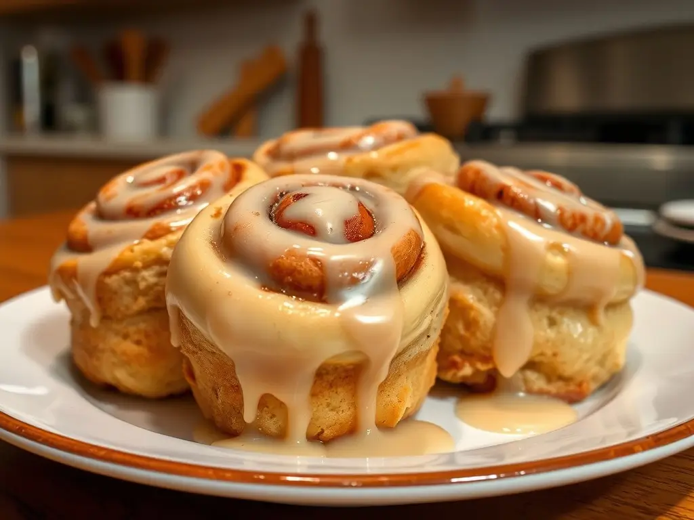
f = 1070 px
Q1. Wider than 2 cm? I mean the wooden utensil at (310, 76).
A1. Yep.

Q2. Can the hand, opened 2 cm, get around the wooden spoon handle at (134, 55)?
A2. Nope.

